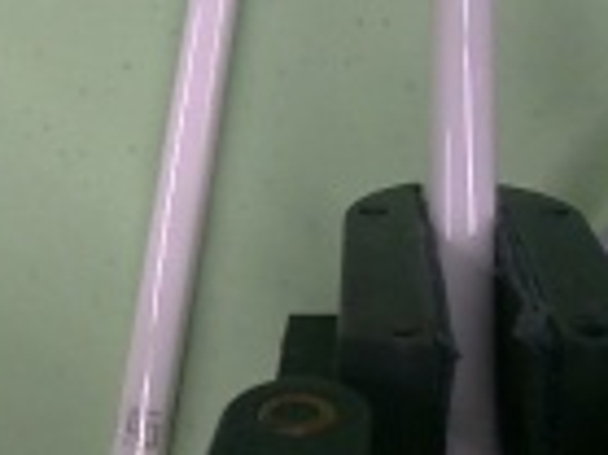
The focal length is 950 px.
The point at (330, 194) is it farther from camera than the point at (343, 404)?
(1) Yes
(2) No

(1) Yes

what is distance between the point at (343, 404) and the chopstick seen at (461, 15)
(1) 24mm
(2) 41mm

(2) 41mm

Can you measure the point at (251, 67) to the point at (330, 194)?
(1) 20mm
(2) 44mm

(1) 20mm

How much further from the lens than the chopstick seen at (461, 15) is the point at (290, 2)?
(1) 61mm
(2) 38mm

(2) 38mm

